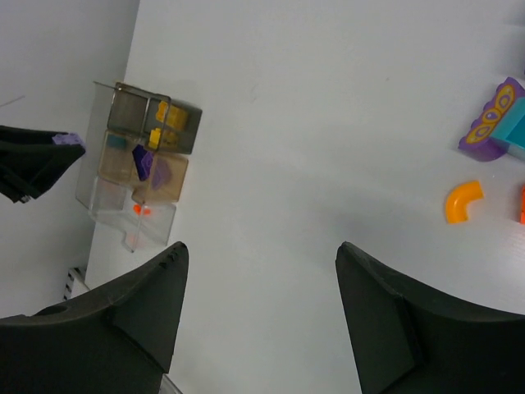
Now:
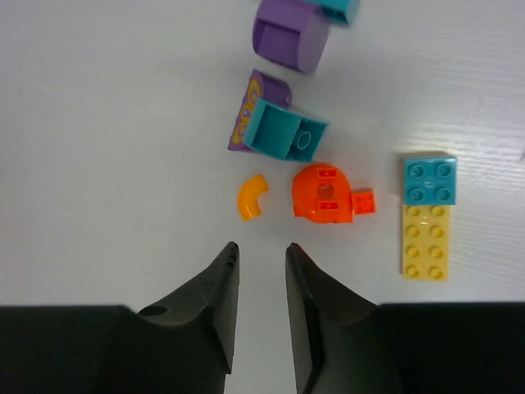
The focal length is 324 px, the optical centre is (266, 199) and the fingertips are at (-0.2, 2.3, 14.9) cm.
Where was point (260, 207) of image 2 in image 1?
[469, 213]
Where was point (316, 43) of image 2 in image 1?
out of view
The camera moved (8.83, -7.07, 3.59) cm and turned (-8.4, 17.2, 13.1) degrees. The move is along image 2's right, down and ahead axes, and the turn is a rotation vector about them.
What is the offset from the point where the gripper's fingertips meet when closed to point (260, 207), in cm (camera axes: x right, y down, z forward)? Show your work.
In image 1: (469, 213)
Lens distortion: small
With the camera's turn undone = (469, 213) rotated by (8.4, -17.2, -13.1) degrees = (347, 136)
Parallax in x = 347 - 260 = 87 px
Pixels from centre = 347 - 266 = 81 px
Depth = (focal length × move right - pixels from centre × move ahead) / parallax = (324 × 8.83 - 81 × 3.59) / 87 = (2860.92 - 290.79) / 87 = 2570.13 / 87 = 29.5 cm
Right of the camera = (x - centre x) × depth / focal length = (260 - 266) × 29.5 / 324 = -0.5 cm
Down from the camera = (y - centre y) × depth / focal length = (207 - 199) × 29.5 / 324 = 0.7 cm
Offset = (right, down, depth) - fingertips = (-0.5, 0.7, 29.5) - (-0.2, 2.3, 14.9) = (-0.3, -1.6, 14.6) cm
Between the fingers? no
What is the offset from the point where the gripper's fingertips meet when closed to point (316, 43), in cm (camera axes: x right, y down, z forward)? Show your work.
In image 1: out of view, so can't triangulate
Depth by eye ≈ 21.6 cm
Right of the camera = (x - centre x) × depth / focal length = (316 - 266) × 21.6 / 324 = 3.3 cm
Down from the camera = (y - centre y) × depth / focal length = (43 - 199) × 21.6 / 324 = -10.4 cm
Offset = (right, down, depth) - fingertips = (3.3, -10.4, 21.6) - (-0.2, 2.3, 14.9) = (3.5, -12.7, 6.7) cm
Between the fingers? no
